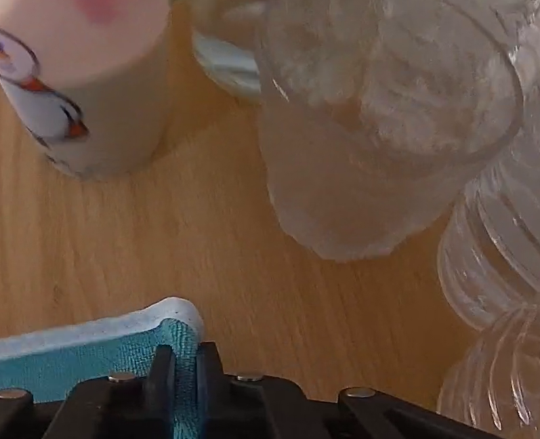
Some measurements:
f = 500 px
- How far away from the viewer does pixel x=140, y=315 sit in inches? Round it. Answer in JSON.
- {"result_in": 7}
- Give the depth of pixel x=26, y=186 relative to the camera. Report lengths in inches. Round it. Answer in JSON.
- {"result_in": 8}
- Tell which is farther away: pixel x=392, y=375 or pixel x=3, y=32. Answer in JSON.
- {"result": "pixel x=392, y=375"}
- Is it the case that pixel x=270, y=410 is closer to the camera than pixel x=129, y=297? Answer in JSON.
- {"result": true}
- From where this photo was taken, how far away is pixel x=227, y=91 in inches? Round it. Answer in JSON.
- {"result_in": 9}
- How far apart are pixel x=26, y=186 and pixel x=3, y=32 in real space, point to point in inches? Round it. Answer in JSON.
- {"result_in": 3}
